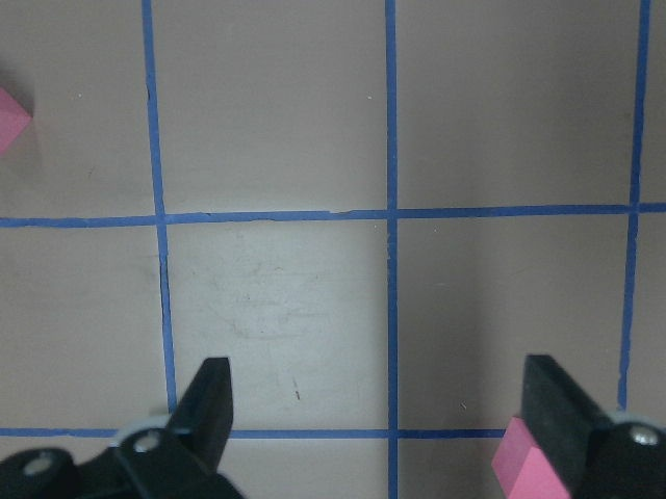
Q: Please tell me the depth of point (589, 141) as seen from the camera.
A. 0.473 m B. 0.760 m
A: A
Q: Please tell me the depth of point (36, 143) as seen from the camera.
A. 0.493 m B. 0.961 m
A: A
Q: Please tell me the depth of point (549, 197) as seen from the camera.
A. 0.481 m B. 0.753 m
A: A
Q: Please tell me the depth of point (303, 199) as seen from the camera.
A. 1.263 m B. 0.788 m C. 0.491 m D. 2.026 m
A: C
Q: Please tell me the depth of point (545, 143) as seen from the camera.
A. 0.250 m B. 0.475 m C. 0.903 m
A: B
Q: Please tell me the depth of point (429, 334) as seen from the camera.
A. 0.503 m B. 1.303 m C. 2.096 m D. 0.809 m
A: A
